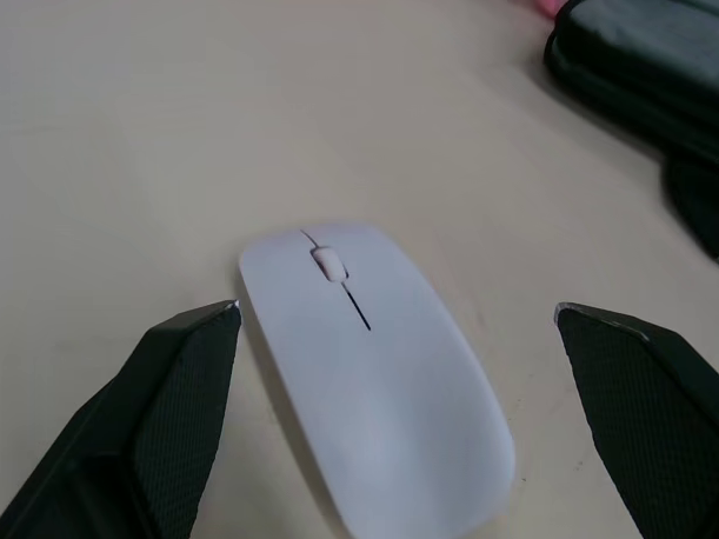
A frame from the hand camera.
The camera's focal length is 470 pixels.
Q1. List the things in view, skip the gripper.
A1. White mouse, dark case, bit of something pink, pale surface

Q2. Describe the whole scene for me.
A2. A white computer mouse with a scroll wheel lies on a pale, plain surface between two dark gripper fingers. A dark, soft-looking case is partly in view at the top right, with a bit of something pink at the top edge beside it.

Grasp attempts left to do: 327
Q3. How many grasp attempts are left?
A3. 327 attempts

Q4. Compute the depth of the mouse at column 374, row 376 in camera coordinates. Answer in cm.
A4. ~13.6 centimeters

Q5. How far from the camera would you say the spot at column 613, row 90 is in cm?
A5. ~28.6 centimeters

